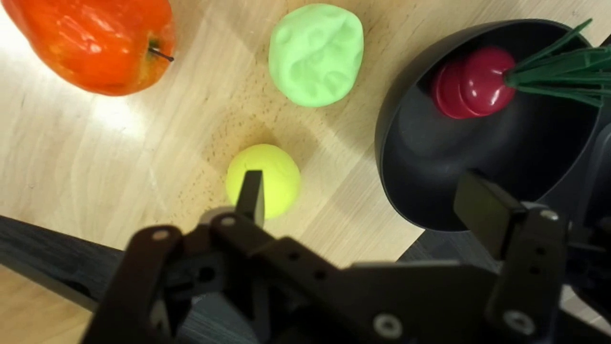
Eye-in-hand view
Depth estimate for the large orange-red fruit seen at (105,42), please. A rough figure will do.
Depth: 18 centimetres.
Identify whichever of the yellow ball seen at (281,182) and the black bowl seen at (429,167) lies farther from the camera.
The black bowl, I'd say.
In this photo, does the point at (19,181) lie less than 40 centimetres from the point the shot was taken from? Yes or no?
yes
